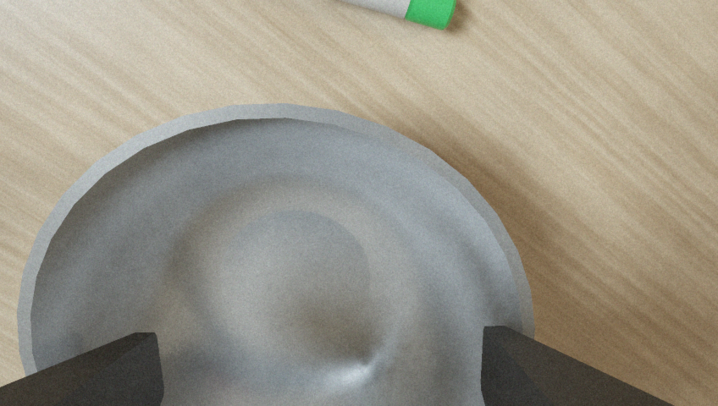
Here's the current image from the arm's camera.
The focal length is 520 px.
**Question:** Of pixel (457, 240) and pixel (645, 250), is the latter farther from the camera?
**Answer:** Yes

**Question:** Pixel (320, 106) — depth? Tell me briefly.
**Answer:** Approximately 6.0 in.

**Question:** How far away does the bowl @ (278, 263) sit from the point where this was shot? Answer in a sentence.
**Answer:** It's 6.4 in away.

**Question:** For this image, determine the depth of pixel (632, 353). Answer in a sentence.
**Answer:** It's about 7.2 in away.

**Question:** In this picture, how far from the camera is pixel (202, 262)? Tell me briefly.
**Answer:** 6.4 in.

**Question:** Depth to pixel (642, 201), please. Answer in a sentence.
**Answer:** I'd say 6.5 in.

**Question:** Report the depth value at pixel (715, 162). Tell me briefly.
**Answer:** Approximately 6.4 in.

